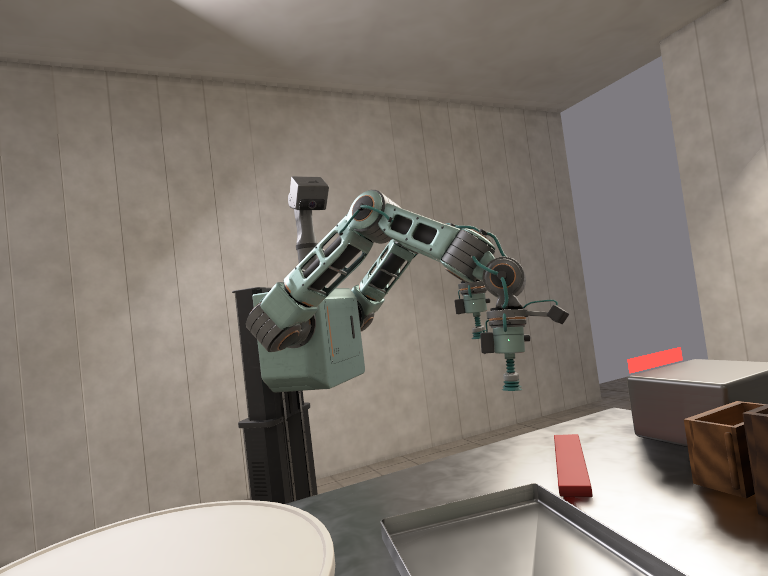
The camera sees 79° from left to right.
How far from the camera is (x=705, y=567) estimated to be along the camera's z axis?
53.0 cm

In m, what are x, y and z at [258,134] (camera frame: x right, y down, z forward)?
(-0.939, -1.148, 3.508)

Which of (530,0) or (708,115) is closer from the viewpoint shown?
(530,0)

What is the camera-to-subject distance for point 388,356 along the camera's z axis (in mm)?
3790

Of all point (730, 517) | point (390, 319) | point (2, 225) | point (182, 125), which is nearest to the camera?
point (730, 517)

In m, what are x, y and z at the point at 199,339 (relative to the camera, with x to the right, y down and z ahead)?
(-1.260, 0.352, 3.203)

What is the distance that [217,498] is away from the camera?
315.8cm

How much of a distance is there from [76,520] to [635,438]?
125.68 inches

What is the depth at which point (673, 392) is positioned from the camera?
90.5 cm

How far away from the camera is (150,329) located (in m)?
3.08

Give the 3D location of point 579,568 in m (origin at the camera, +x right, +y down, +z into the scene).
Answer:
(0.230, 0.331, 0.553)

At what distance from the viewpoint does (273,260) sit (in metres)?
3.47

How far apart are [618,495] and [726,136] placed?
354.0 centimetres

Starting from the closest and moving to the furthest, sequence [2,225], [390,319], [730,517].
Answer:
[730,517] < [2,225] < [390,319]

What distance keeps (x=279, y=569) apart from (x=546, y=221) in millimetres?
4741

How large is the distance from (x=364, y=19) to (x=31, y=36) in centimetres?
192.4

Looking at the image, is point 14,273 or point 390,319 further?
point 390,319

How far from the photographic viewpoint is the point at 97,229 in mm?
3007

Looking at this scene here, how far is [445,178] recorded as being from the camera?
4187mm

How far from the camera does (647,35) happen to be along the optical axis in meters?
3.53

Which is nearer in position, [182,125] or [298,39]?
[298,39]

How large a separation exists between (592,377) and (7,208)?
16.253 ft

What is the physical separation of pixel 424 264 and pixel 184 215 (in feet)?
6.28
